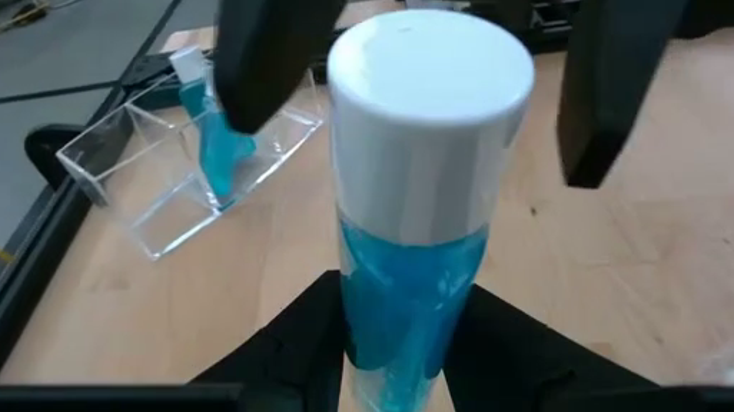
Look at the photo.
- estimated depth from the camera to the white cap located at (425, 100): 0.049 m.
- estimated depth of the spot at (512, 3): 0.408 m.
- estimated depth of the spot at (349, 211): 0.064 m.
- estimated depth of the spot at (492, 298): 0.089 m.
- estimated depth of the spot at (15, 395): 0.034 m.
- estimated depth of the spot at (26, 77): 2.499 m.
